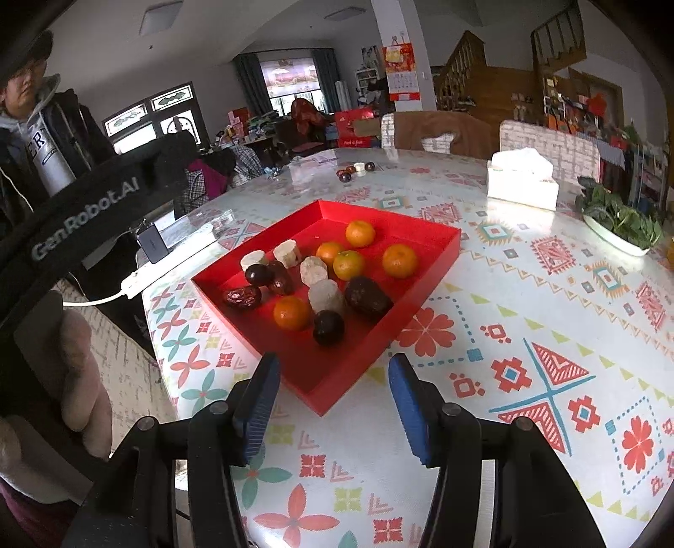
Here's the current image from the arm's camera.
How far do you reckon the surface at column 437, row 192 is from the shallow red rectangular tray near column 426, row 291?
11.6 inches

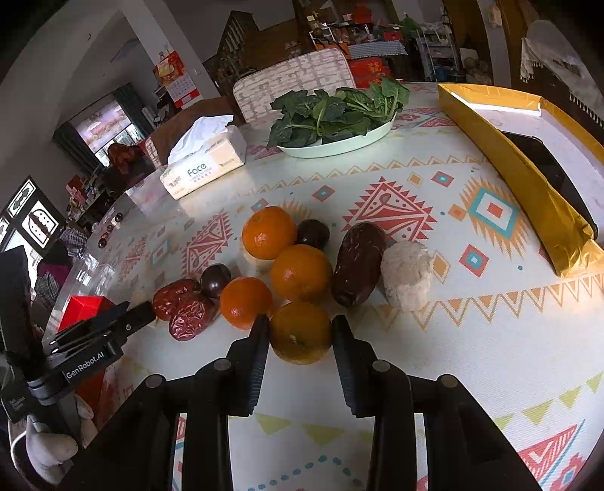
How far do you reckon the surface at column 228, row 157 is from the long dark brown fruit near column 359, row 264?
11.2 inches

